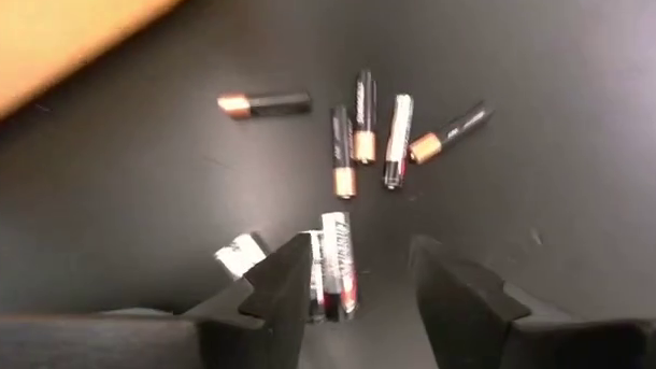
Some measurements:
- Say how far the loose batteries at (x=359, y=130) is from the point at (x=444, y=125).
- 4.0 cm
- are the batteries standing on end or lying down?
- they're lying down on their sides.
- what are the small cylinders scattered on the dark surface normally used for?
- powering small electronic devices
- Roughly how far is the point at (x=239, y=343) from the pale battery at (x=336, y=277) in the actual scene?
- 12.3 cm
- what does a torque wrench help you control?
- how tightly a bolt or nut is fastened
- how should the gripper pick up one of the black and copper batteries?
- close the jaws gently across its narrow sides near the middle so it doesn't roll away.
